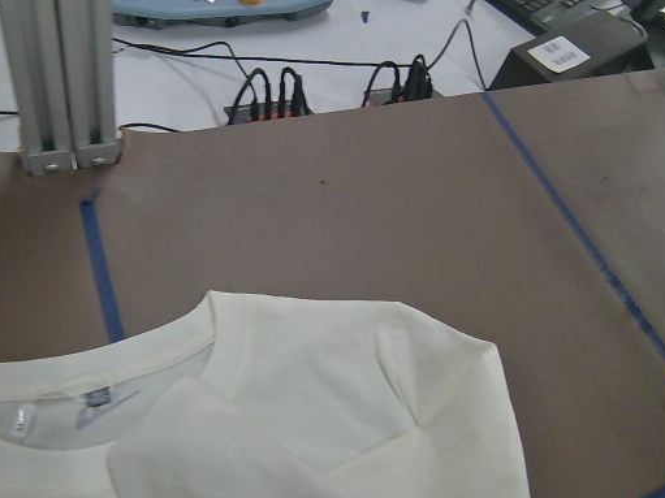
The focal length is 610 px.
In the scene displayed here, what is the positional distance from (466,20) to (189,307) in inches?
27.51

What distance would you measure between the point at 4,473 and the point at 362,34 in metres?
0.694

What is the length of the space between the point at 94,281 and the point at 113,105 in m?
0.123

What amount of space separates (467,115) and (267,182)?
23.3 cm

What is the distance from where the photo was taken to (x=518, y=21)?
939 millimetres

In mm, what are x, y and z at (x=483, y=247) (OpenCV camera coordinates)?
(127, -1, 508)

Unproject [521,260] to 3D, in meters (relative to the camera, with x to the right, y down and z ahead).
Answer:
(0.158, 0.010, 0.509)

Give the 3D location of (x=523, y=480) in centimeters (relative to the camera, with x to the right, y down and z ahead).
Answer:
(11.3, 13.7, 35.6)

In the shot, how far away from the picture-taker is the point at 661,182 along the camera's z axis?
0.616 m

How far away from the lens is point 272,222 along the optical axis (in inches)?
18.64

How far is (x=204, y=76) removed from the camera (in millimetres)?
708

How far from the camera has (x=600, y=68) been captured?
0.797 meters

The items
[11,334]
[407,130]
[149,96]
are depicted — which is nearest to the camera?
[11,334]

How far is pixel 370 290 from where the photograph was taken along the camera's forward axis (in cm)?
45.7

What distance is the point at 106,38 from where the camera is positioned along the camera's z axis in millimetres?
380

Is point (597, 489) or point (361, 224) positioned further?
point (361, 224)

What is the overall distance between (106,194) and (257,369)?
17.8 centimetres

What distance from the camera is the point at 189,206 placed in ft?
1.522

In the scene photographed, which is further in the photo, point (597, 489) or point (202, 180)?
point (202, 180)

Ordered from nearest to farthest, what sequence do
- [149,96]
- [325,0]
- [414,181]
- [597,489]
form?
[597,489], [414,181], [149,96], [325,0]

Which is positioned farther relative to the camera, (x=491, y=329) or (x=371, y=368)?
(x=491, y=329)

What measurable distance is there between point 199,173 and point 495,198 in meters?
0.260

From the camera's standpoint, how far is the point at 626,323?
1.625ft
